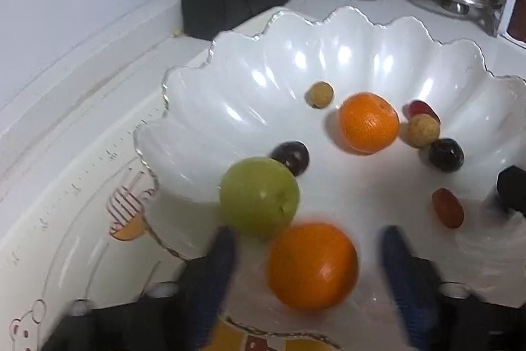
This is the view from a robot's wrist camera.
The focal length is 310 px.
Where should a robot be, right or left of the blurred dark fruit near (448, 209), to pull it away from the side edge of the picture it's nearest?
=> left
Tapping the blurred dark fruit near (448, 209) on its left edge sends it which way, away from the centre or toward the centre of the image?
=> away from the centre
